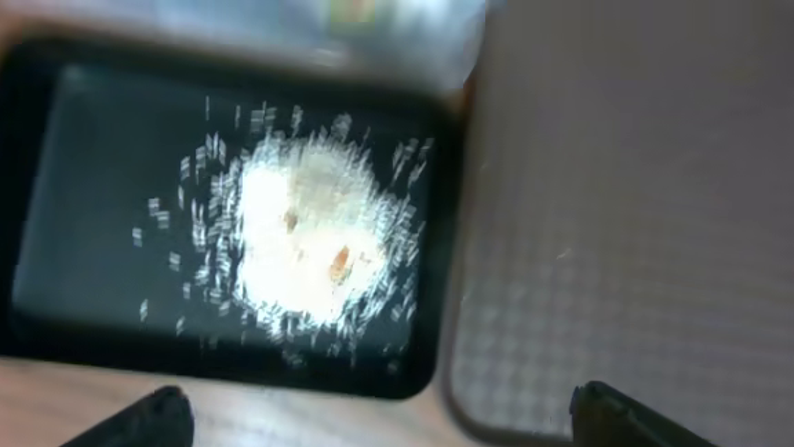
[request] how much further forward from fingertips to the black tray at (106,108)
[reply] 227 millimeters.
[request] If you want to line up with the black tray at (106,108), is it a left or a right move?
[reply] Left.
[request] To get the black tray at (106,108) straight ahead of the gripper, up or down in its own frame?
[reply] Up.
